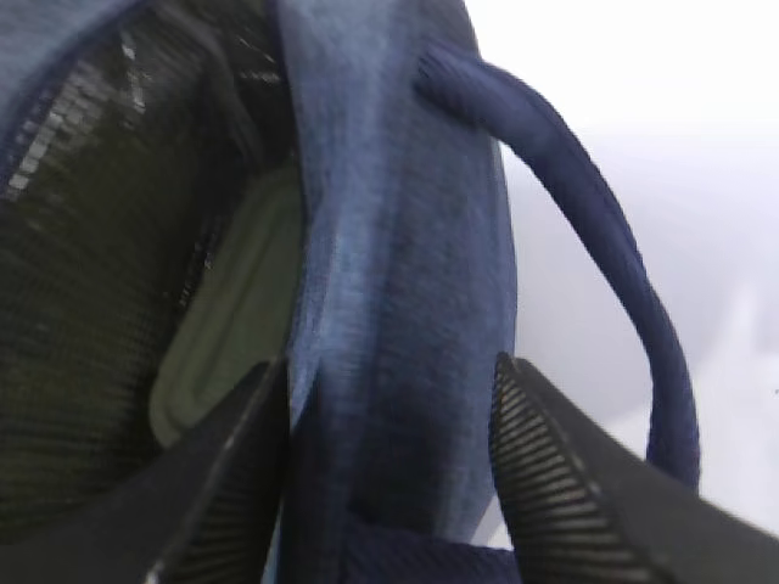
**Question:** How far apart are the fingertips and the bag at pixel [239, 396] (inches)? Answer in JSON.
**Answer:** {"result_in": 1.3}

